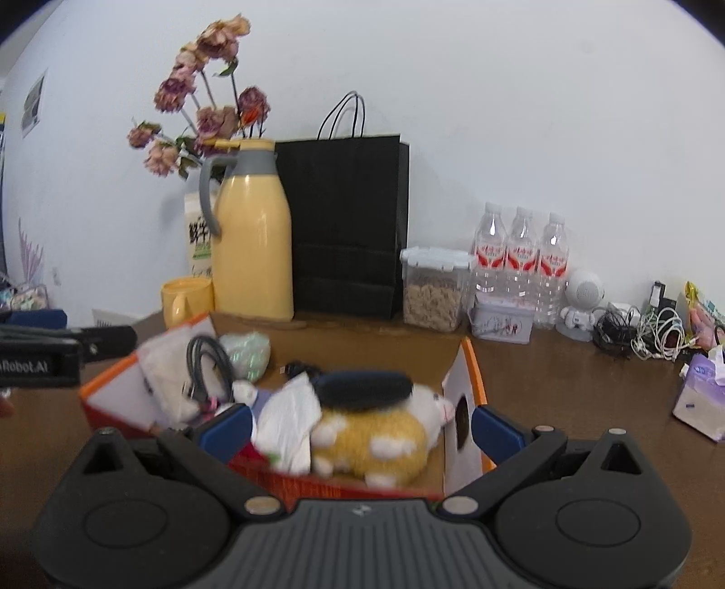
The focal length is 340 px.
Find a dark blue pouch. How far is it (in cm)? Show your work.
Position in the image: (365, 385)
Opposite edges: (314, 392), (411, 389)
Span in the image = √((411 - 314)² + (392 - 389)²) = 97 px
Actual span ≈ 7.5 cm
Depth = focal length · actual span / span in the image = 340 · 7.5 / 97 = 26.3 cm
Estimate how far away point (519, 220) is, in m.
0.569
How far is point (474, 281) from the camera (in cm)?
59.7
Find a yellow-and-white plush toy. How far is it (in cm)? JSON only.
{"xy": [376, 435], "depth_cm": 23.5}
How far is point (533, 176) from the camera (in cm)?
55.1
